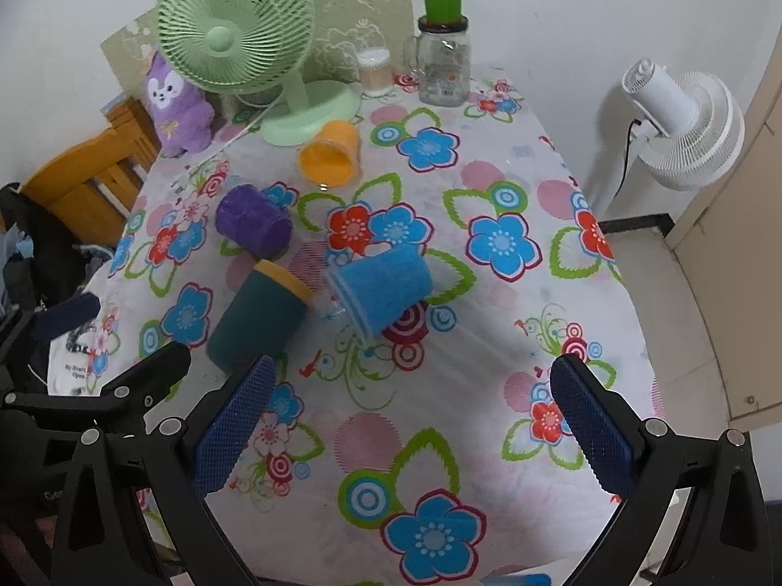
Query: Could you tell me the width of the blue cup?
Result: 0.056m
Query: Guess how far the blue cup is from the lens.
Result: 0.264m
